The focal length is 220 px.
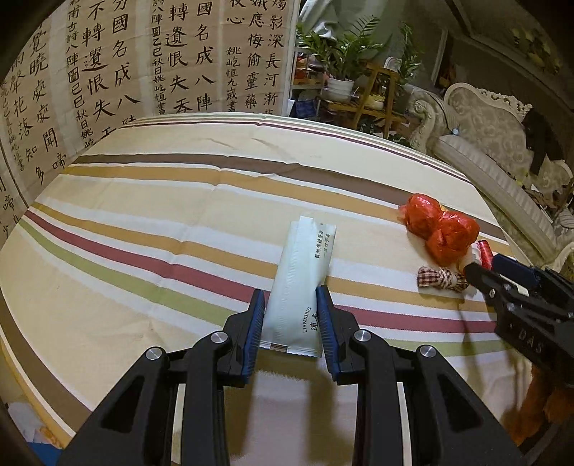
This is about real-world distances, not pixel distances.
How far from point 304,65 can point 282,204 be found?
1.561 meters

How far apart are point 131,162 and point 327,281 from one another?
294 mm

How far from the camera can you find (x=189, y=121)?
33.5 centimetres

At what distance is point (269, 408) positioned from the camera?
0.093m

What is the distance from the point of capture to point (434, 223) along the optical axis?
16.5cm

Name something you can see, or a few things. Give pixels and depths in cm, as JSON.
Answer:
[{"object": "long white sachet", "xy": [301, 287], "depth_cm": 12.1}, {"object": "striped tablecloth", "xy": [161, 215], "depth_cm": 17.4}]

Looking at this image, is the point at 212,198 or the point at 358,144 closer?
the point at 212,198

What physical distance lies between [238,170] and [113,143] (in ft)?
0.970

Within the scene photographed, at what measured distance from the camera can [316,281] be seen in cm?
12.3

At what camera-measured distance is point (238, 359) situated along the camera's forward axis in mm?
69

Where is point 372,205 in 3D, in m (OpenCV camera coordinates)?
(0.085, -0.037, 0.213)

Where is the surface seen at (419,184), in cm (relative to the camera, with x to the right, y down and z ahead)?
(18.0, -7.9, 26.1)

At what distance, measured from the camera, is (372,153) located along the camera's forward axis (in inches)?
11.83

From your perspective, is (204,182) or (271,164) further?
(271,164)

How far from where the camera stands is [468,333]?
0.414 feet

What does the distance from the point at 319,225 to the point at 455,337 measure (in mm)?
142

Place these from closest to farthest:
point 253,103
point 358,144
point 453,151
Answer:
1. point 358,144
2. point 253,103
3. point 453,151

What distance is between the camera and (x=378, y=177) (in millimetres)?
254
